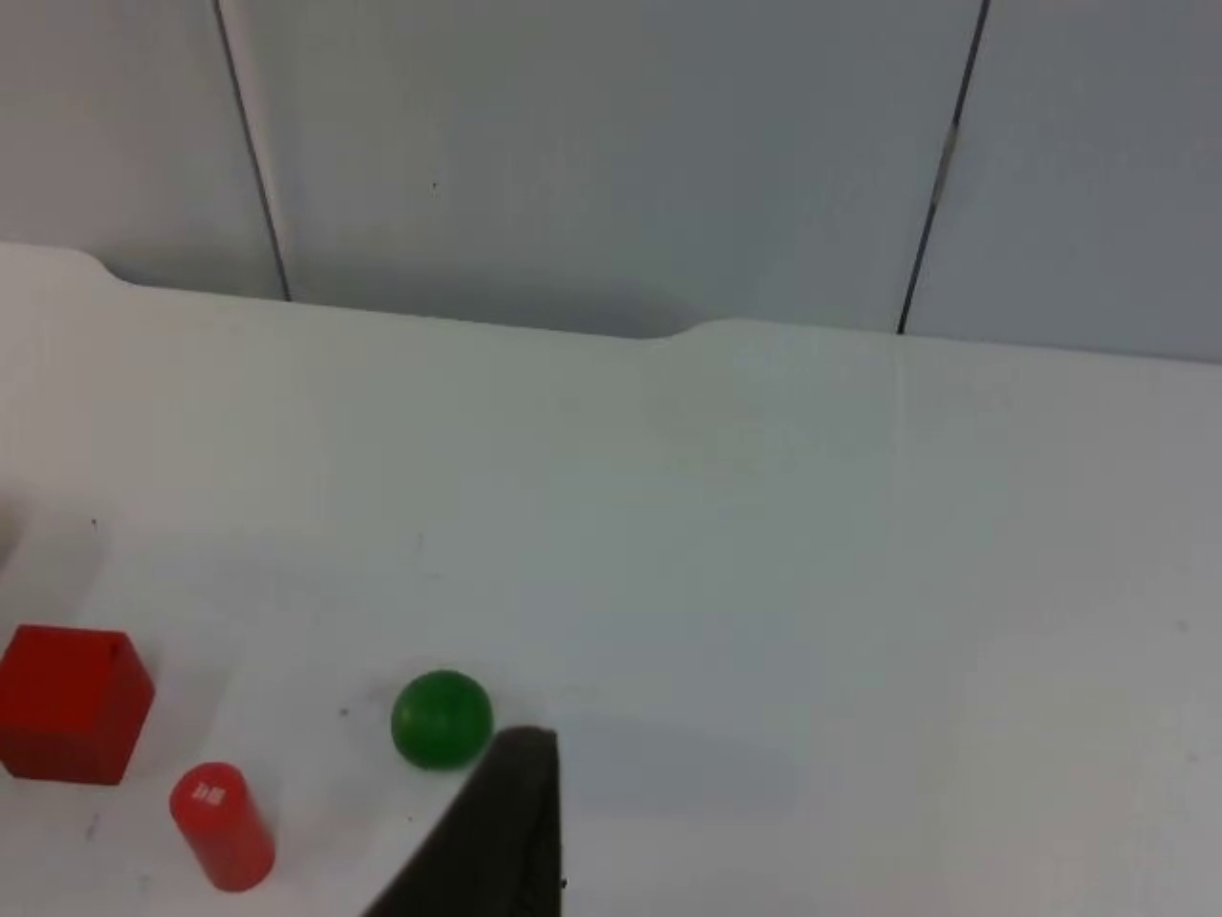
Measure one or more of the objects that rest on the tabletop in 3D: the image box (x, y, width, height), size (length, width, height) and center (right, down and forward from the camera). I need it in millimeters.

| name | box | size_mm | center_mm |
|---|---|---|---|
| red cylinder | [170, 762, 105, 130] | [28, 27, 62] | [-153, 152, 467] |

